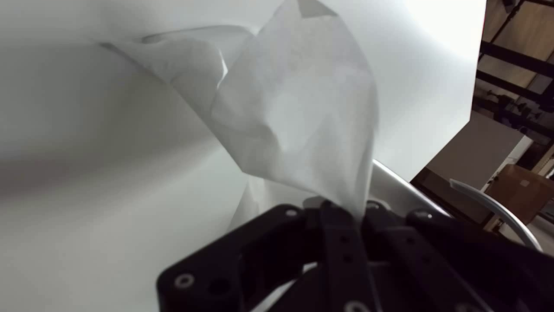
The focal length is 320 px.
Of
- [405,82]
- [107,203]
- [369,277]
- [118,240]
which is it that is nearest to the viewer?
[369,277]

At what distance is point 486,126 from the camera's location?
222.2 cm

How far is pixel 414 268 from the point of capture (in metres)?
0.086

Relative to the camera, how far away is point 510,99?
2.256 metres

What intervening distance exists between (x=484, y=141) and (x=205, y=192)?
7.958 feet

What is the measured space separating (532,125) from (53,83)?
2.606 meters

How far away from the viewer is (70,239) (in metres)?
0.226

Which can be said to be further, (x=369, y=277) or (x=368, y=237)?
(x=368, y=237)

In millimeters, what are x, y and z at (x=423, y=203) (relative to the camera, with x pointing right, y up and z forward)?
(166, -53, 364)

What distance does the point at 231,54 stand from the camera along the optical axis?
0.217 metres

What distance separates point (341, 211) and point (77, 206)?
0.184 m

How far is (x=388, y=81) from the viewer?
357 mm

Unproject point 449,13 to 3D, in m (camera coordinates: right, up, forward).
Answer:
(0.191, 0.161, 0.355)

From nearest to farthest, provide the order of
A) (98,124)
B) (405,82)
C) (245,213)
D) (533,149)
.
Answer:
(98,124), (245,213), (405,82), (533,149)

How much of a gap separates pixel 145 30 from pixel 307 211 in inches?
5.34

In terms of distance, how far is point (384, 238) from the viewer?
101mm

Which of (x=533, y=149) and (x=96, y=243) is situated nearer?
(x=96, y=243)

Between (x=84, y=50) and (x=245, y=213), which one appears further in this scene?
(x=245, y=213)

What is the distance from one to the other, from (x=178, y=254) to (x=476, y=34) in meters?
0.453

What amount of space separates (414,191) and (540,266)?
0.989ft

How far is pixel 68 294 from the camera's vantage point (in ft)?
0.830

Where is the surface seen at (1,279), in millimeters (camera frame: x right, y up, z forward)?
(-184, -81, 212)

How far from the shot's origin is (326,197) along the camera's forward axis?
13.6 cm
